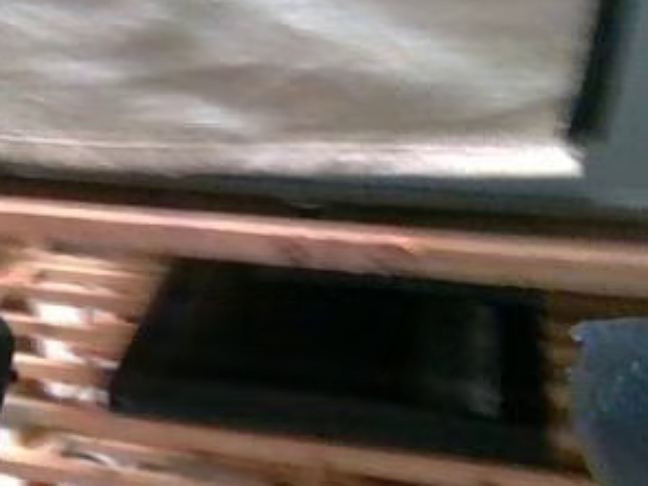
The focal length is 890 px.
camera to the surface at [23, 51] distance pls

The depth is 0.371 meters.

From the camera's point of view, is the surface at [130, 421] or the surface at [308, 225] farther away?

The surface at [130, 421], it's more distant.

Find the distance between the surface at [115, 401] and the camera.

0.562 meters from the camera.

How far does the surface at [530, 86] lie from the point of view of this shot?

I'd say 0.366 meters.

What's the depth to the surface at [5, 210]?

It's about 0.399 meters away.

